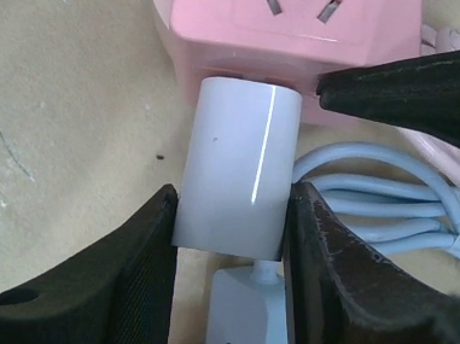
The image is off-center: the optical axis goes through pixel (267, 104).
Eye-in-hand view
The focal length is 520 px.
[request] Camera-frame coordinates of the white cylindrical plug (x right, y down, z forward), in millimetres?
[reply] (-7, 18, 121)
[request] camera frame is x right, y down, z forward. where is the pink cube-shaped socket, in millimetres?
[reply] (7, -23, 120)
